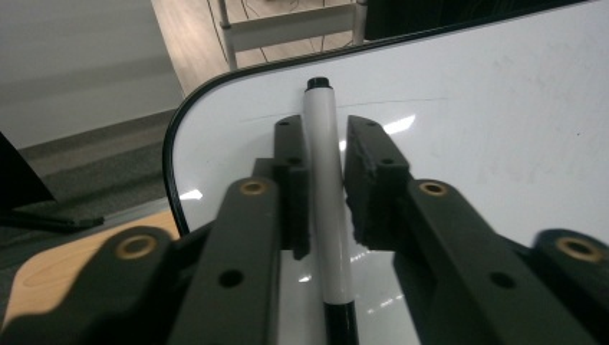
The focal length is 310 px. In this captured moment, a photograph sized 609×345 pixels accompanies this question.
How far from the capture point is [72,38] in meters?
1.115

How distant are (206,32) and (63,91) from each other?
94.1 cm

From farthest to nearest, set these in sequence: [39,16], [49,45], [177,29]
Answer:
[177,29] → [49,45] → [39,16]

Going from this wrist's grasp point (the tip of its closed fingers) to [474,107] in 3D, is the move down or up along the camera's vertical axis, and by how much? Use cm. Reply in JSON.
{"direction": "up", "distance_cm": 2.4}

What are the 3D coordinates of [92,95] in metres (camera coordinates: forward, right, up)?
(1.288, -0.883, 0.322)

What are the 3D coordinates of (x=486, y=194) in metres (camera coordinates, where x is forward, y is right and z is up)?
(0.136, 0.080, -0.010)

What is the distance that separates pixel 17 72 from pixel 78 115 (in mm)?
240

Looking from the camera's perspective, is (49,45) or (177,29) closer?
(49,45)

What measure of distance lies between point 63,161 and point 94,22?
619mm

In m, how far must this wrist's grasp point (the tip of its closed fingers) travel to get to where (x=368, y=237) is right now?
0.033

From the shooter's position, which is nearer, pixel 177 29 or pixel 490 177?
pixel 490 177

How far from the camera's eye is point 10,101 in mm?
1176

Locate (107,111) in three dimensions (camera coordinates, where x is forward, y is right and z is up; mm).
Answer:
(1359, -867, 270)

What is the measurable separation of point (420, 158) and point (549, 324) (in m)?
0.087

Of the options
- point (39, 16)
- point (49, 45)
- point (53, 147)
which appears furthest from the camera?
point (53, 147)

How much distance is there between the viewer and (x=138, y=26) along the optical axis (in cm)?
119.0

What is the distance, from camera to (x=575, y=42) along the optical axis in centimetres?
15.4

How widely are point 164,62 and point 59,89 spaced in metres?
0.409

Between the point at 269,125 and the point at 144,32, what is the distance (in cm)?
137.2

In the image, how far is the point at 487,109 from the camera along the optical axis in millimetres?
137

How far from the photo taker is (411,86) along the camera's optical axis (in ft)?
0.417

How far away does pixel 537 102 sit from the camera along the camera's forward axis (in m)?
0.144

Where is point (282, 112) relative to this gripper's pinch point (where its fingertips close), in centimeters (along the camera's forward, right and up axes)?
(0.6, -1.3, 1.7)

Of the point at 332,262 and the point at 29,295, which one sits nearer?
the point at 332,262

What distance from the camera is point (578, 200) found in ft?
0.490

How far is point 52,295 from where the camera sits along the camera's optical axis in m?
0.306

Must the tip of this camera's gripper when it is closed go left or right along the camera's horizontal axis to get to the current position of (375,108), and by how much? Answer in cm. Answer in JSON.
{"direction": "right", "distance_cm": 2.3}
